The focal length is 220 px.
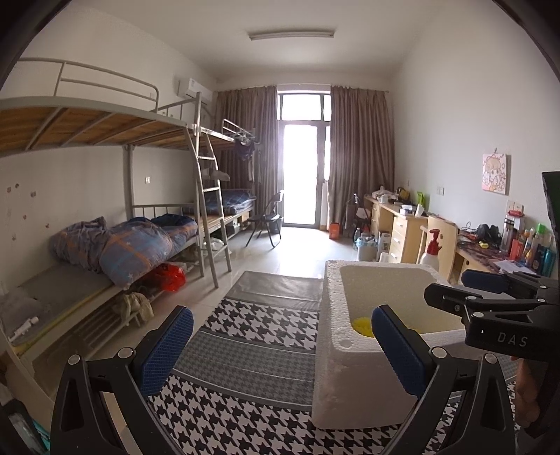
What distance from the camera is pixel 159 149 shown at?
7.809ft

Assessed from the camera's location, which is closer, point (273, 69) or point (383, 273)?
point (383, 273)

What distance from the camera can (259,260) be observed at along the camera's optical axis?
259.3 centimetres

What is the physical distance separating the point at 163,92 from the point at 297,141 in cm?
247.1

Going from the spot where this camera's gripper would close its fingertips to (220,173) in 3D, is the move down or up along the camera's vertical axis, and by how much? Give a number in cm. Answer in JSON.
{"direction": "up", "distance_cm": 72.3}

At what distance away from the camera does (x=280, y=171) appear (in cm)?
371.7

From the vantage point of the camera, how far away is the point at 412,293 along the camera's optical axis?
0.908 ft

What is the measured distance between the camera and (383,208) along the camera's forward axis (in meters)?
2.474

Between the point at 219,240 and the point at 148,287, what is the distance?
1.051 m

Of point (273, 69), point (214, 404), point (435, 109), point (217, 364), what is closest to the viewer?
point (214, 404)

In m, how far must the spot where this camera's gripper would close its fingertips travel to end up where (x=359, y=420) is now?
0.198

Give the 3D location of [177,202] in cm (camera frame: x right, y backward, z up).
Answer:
(-160.7, -303.0, 63.6)

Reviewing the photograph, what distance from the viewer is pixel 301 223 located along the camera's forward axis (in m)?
4.064

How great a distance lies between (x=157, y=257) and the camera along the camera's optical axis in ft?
3.769

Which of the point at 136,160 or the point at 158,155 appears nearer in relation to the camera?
the point at 136,160

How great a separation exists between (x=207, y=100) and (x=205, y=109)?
0.195 metres

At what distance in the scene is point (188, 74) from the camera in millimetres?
2480

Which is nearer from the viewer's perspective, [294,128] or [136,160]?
[136,160]

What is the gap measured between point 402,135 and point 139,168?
150.74 inches

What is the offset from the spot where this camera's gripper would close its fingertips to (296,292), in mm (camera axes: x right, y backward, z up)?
(37, -393, -84)

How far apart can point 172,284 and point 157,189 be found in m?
1.573

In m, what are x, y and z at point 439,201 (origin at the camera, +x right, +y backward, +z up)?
(1.733, -1.881, 0.472)

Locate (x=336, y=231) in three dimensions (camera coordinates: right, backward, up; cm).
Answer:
(88.6, -341.2, 20.5)

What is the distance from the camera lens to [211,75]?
308.0 centimetres

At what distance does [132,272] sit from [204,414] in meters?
1.062

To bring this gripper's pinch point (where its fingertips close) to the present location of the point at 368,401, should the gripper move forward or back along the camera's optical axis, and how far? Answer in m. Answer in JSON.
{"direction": "forward", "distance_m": 0.027}

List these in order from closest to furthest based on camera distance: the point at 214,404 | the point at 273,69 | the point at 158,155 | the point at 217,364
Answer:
the point at 214,404, the point at 217,364, the point at 158,155, the point at 273,69
